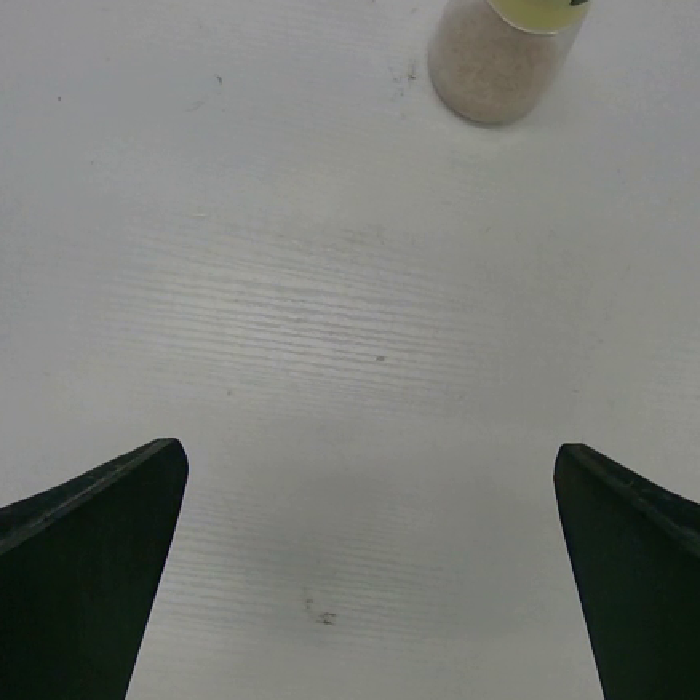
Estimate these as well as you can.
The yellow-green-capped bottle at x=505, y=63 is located 20.6 cm from the end effector's fingertips.
